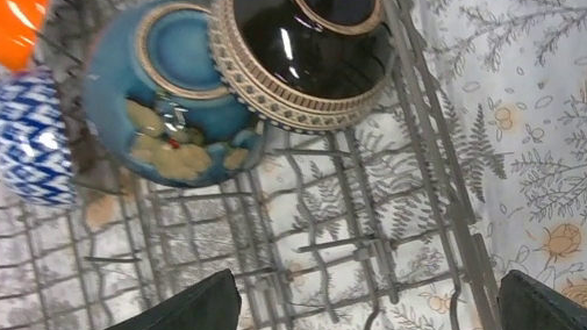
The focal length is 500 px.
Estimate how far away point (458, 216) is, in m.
0.314
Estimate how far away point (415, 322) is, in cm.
32.9
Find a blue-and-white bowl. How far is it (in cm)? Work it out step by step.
Location: (27, 130)
Opposite edges: (16, 74), (42, 204)
Apparent size = sqrt((42 - 16)^2 + (204 - 74)^2) = 133 px
Actual size: about 9.6 cm
Distance from the camera = focal length * actual size / apparent size = 500 * 9.6 / 133 = 36.1 cm
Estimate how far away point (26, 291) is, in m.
0.485
